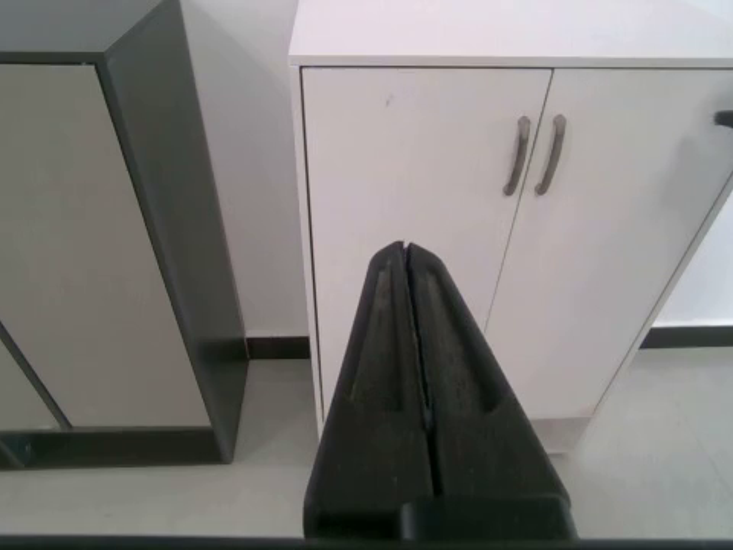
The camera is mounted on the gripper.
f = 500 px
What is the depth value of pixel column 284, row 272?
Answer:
around 114.0 cm
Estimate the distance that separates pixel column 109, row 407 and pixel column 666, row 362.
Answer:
around 131.3 cm
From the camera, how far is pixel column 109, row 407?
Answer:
around 91.0 cm
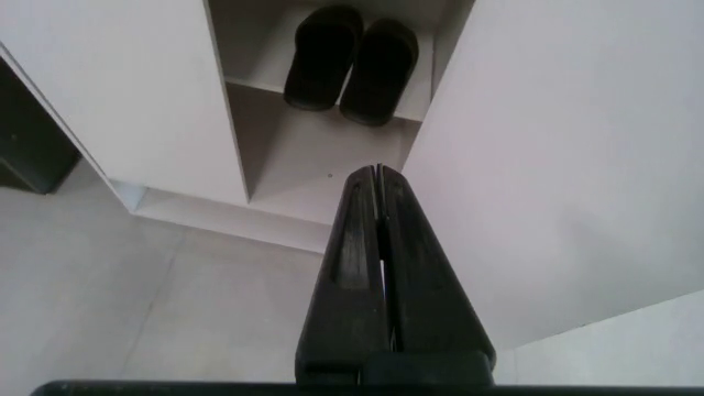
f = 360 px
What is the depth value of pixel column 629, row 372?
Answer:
around 73.3 cm
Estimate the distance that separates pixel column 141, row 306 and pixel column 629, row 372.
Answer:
around 103.8 cm
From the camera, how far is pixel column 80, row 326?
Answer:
around 76.6 cm
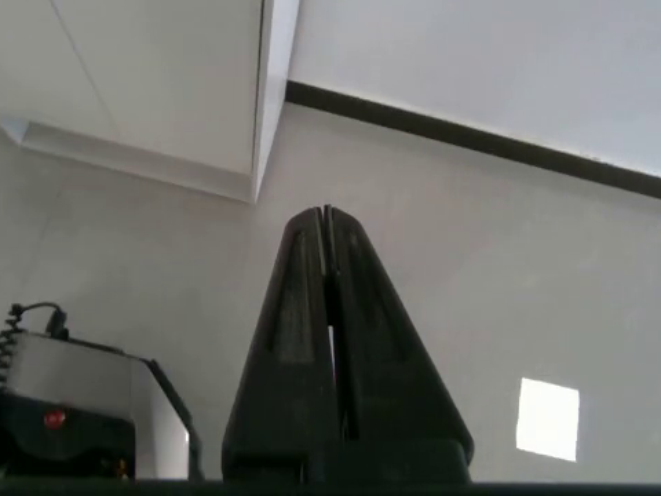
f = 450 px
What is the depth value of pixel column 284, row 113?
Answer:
around 110.4 cm
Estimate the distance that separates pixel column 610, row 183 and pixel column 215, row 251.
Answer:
around 99.0 cm
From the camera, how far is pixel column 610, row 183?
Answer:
around 119.3 cm
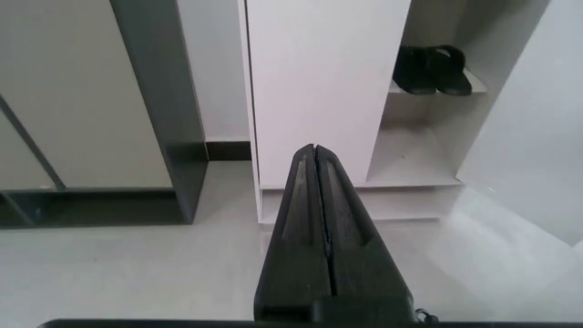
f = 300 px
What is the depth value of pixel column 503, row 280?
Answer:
around 77.2 cm
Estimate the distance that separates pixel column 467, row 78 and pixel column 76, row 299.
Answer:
around 108.5 cm
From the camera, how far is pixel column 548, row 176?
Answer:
around 62.2 cm
